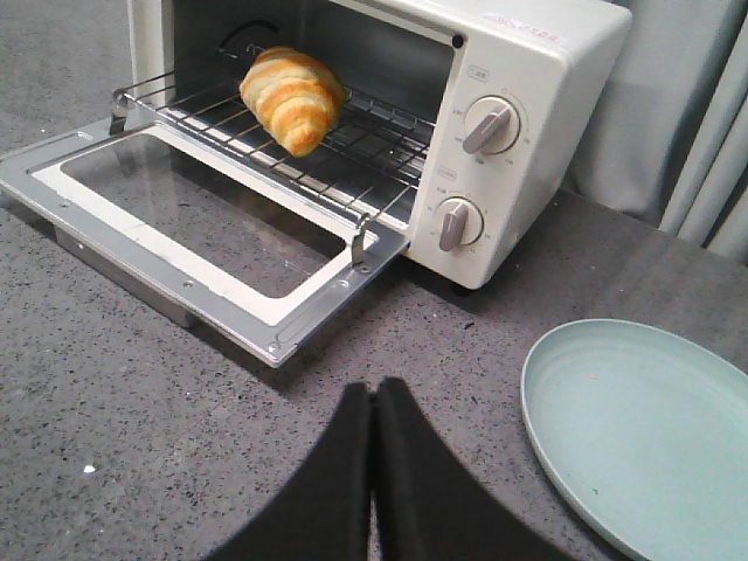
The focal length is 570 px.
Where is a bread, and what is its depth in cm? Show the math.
Pixel: (292, 92)
Edge pixels: (263, 125), (323, 64)
Size in the image = √((323 − 263)² + (125 − 64)²) = 86 px
Physical size ≈ 7.0 cm
Depth = focal length × physical size ÷ size in the image = 570 × 7.0 ÷ 86 = 46.4 cm
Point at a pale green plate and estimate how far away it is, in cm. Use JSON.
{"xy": [635, 411], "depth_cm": 39.3}
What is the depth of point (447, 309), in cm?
44.9
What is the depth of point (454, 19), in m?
0.35
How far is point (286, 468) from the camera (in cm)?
31.7
